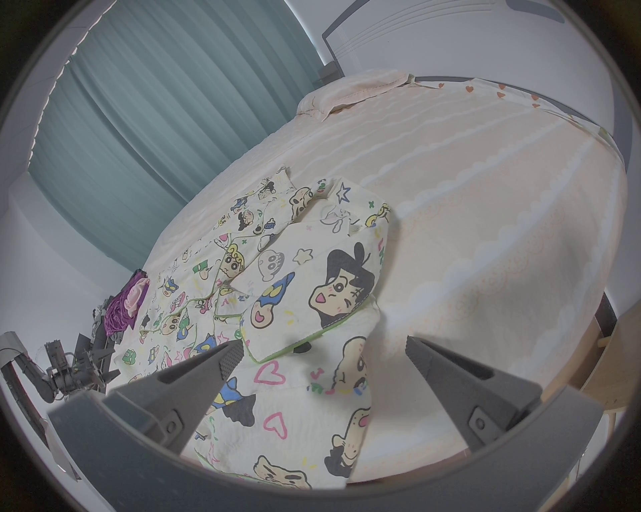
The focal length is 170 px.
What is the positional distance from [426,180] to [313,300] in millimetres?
167

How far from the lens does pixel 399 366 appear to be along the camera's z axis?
9.0 cm

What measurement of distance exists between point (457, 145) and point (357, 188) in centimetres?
16.2

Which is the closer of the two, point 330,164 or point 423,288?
point 423,288

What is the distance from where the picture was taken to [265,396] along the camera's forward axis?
98 millimetres

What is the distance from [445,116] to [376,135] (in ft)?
0.485

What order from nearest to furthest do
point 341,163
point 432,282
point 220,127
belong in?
point 432,282
point 341,163
point 220,127

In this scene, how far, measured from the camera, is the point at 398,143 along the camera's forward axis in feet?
0.739

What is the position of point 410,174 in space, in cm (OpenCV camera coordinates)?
(10.4, -9.4, 17.3)

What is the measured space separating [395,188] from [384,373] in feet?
0.569

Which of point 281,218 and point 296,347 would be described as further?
point 281,218

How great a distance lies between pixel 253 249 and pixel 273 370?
16.6cm

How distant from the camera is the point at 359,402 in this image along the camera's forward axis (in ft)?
0.260

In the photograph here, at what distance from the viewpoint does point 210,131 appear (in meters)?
1.098

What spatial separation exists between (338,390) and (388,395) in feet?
0.105

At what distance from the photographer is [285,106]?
1148 millimetres

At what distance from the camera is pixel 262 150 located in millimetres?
733

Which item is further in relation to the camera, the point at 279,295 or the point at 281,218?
the point at 281,218

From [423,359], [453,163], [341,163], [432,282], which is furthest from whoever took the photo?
[341,163]

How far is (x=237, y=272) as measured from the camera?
0.225 metres

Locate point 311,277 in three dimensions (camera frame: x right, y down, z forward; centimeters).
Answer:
(-0.5, 1.5, 11.9)

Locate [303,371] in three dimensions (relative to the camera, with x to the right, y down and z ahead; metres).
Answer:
(-0.011, 0.074, 0.099)

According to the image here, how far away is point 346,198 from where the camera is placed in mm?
186
